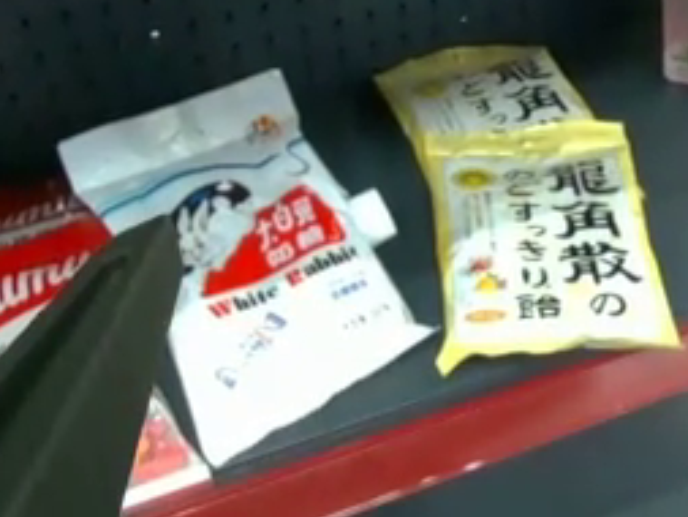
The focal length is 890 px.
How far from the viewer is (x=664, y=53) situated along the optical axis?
643mm

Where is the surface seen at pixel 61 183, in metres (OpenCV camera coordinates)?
(-0.183, -0.048, 0.615)

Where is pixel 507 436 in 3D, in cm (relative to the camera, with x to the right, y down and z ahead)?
(9.1, 9.9, 48.3)

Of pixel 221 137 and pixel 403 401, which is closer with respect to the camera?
pixel 403 401

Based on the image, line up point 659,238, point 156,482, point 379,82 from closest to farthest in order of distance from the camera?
1. point 156,482
2. point 659,238
3. point 379,82

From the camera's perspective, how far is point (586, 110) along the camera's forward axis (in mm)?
604

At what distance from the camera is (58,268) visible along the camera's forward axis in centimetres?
49.6

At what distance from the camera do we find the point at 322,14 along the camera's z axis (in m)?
0.630

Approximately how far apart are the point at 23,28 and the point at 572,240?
359 mm

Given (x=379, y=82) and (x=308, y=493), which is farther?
(x=379, y=82)

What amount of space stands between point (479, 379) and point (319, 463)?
0.095 meters

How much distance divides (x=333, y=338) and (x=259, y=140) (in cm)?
14.7

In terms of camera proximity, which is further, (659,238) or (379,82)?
(379,82)

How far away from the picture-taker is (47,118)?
62.3cm

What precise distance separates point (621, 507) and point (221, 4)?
0.581 m

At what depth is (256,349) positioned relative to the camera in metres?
0.476

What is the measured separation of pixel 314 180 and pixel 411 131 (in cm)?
10.9

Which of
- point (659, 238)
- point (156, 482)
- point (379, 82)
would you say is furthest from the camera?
point (379, 82)

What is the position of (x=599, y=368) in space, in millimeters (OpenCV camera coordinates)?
(140, 61, 472)

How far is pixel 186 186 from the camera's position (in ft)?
1.747

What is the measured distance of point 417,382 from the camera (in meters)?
0.475

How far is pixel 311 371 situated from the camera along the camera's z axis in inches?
18.65

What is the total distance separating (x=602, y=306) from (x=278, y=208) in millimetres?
191
